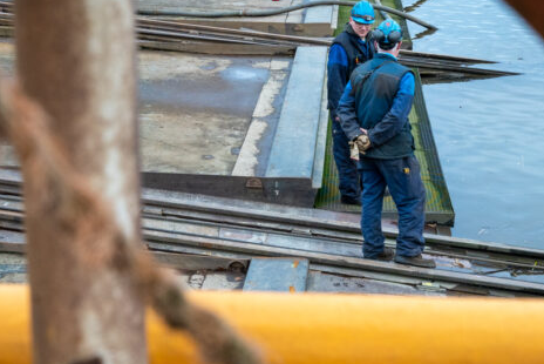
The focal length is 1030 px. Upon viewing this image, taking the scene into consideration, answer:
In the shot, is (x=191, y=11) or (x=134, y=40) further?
(x=191, y=11)

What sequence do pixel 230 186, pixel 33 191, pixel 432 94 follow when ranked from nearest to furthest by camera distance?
pixel 33 191 → pixel 230 186 → pixel 432 94

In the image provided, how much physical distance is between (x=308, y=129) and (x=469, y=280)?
8.19ft

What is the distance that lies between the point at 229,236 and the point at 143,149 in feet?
4.74

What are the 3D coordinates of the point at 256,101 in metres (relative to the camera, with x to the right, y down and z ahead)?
(-0.15, -0.76, 9.77)

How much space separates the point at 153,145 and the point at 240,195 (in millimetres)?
1062

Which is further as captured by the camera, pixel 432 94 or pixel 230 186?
pixel 432 94

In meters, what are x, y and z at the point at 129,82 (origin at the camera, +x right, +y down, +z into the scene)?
(-0.15, -0.10, 1.06)

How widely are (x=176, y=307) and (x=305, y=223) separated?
21.5ft

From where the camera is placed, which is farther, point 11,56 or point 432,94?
point 432,94

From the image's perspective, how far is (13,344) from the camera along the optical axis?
1.60m

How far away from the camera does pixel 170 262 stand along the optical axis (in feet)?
21.0

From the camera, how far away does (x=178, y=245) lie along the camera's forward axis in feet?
21.5

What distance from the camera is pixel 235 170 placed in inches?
309

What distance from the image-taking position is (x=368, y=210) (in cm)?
690

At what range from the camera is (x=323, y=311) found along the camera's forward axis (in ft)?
5.19

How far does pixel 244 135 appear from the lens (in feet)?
28.9

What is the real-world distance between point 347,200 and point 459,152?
328cm

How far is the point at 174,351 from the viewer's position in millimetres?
1583

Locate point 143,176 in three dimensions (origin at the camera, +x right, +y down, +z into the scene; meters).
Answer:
(-0.92, -0.04, 7.32)

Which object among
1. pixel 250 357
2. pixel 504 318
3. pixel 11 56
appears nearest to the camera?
pixel 250 357

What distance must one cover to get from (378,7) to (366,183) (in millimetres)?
7373

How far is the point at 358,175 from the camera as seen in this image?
801 cm
